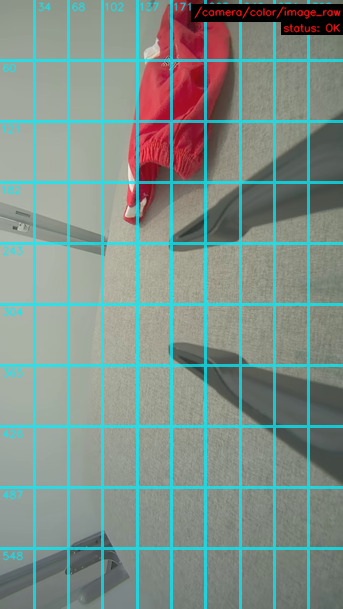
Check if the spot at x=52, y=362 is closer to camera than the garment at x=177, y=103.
no
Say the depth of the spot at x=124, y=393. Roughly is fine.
approximately 0.31 m
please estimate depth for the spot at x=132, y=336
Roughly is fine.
approximately 0.31 m
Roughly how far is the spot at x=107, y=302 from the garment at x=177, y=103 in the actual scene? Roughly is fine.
approximately 0.28 m
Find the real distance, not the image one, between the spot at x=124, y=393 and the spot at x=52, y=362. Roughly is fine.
approximately 0.47 m
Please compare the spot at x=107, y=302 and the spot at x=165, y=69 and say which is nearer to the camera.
the spot at x=165, y=69
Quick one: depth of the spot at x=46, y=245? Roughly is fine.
approximately 0.67 m
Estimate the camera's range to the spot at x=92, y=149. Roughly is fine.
approximately 0.74 m
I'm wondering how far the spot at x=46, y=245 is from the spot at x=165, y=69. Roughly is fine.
approximately 0.54 m
